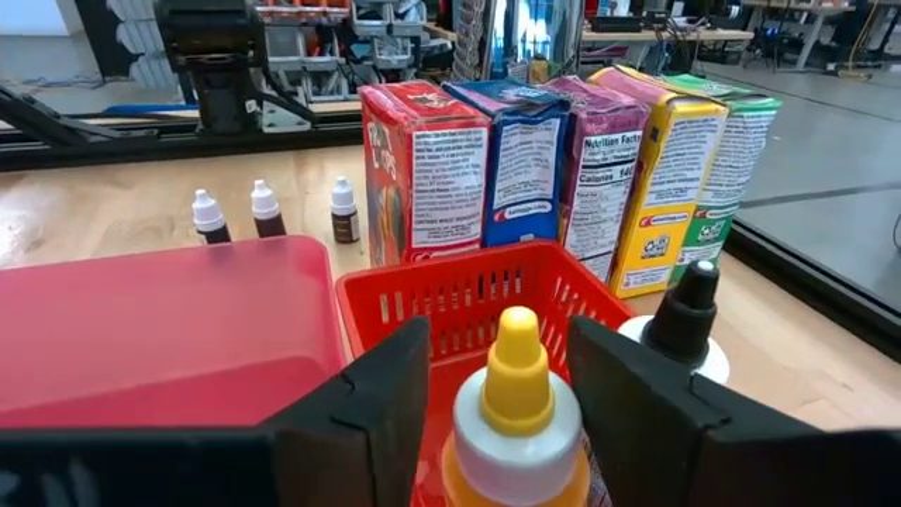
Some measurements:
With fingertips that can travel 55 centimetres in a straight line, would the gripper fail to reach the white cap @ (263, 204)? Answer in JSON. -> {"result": false}
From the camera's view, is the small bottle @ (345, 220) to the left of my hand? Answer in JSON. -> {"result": true}
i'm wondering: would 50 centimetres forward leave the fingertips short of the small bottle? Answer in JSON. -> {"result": false}
